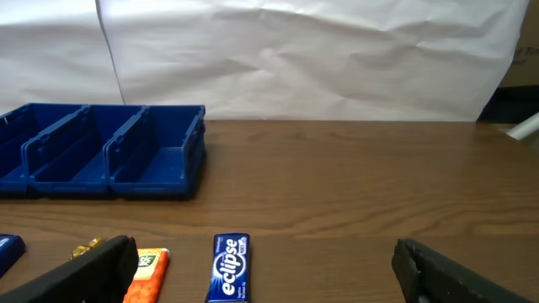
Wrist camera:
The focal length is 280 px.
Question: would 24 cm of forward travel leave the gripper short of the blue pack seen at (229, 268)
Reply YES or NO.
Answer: NO.

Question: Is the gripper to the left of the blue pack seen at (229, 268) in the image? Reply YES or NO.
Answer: NO.

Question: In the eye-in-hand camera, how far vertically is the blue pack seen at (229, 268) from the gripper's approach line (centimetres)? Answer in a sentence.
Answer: The up/down offset of the blue pack seen at (229, 268) from the tool axis, in the tool frame, is 14.7 cm down.

